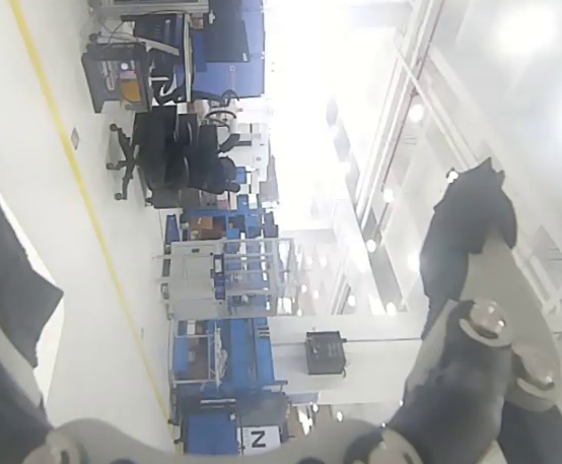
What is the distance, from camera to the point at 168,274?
596.9cm

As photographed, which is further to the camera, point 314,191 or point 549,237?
point 314,191

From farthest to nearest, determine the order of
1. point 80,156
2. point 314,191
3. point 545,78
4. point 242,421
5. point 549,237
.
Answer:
point 314,191 → point 242,421 → point 549,237 → point 545,78 → point 80,156

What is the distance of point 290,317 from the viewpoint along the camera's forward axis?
25.073 ft

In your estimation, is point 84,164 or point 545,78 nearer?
point 84,164

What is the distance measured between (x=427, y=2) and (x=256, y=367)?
585.1 cm

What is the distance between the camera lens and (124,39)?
302.9 cm

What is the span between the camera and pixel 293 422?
722.5 centimetres

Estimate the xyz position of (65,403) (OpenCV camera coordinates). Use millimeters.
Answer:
(-1304, 987, 2744)

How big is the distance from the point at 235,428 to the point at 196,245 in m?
2.623

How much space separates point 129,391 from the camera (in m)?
4.260

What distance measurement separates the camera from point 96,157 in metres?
3.187

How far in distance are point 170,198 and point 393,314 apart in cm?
507.4

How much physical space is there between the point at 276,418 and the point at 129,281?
380.9 cm

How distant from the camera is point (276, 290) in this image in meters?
7.006

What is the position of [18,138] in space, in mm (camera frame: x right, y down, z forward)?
(-1288, -460, 2018)

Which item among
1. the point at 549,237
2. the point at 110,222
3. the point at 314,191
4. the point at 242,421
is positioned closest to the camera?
the point at 110,222

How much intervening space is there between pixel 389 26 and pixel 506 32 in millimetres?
1987

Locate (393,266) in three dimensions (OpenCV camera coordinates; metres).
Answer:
(1.942, 0.512, 8.722)

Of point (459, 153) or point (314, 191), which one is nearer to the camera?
point (459, 153)

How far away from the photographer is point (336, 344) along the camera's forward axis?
7.500 meters

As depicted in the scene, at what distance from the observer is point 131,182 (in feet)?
13.976

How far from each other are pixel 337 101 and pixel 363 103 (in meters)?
0.476
